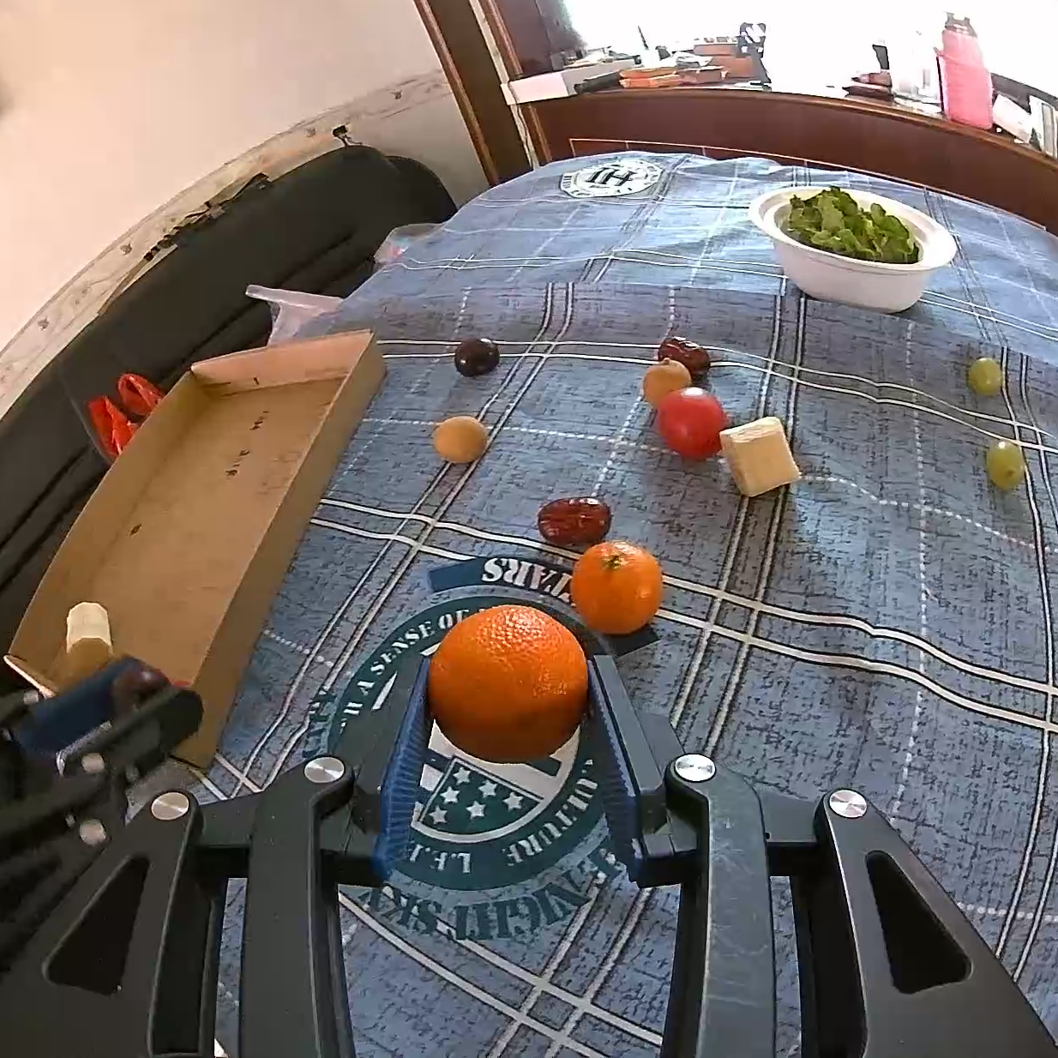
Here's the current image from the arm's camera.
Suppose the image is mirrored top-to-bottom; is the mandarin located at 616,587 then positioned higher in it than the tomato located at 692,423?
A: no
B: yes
B: yes

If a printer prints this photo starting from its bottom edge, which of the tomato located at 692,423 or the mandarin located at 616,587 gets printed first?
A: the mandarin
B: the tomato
A: the mandarin

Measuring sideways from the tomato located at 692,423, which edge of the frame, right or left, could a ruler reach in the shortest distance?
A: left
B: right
B: right

